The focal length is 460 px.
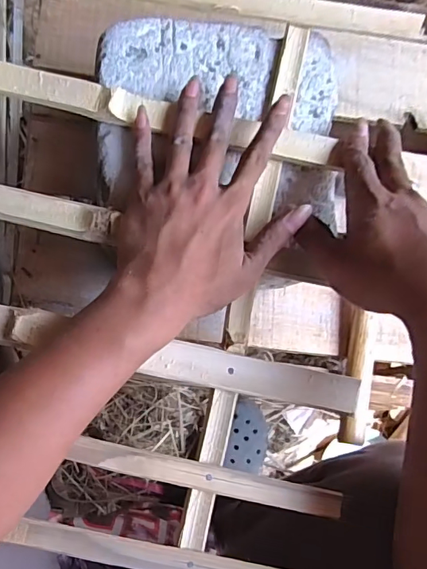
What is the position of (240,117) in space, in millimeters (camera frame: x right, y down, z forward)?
(13, -123, 426)

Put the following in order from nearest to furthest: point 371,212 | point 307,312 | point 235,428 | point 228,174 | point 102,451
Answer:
point 102,451
point 371,212
point 228,174
point 307,312
point 235,428

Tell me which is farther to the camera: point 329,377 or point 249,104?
point 249,104

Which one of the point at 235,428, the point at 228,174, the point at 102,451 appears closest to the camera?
the point at 102,451

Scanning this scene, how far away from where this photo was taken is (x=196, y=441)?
75.0 cm

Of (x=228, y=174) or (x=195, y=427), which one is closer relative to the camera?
(x=228, y=174)

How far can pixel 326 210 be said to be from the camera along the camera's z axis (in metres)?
0.426

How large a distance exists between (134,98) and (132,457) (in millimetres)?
271

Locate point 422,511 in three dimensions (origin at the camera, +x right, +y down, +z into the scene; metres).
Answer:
(0.127, 0.146, 0.298)

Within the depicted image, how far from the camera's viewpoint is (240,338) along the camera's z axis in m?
0.368

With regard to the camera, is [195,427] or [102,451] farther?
[195,427]

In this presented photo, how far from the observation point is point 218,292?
1.159 feet

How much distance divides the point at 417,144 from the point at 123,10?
395 millimetres

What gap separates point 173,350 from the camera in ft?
1.157

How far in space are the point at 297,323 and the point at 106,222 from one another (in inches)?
9.13

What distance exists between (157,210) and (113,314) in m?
0.084

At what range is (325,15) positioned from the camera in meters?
0.444

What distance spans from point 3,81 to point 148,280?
0.645 ft

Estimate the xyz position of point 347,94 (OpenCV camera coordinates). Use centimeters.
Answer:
(12.1, -17.6, 57.3)

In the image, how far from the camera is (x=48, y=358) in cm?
27.6

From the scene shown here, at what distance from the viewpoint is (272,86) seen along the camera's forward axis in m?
0.429

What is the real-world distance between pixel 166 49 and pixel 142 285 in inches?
8.05

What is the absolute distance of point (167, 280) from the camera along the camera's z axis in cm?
32.2
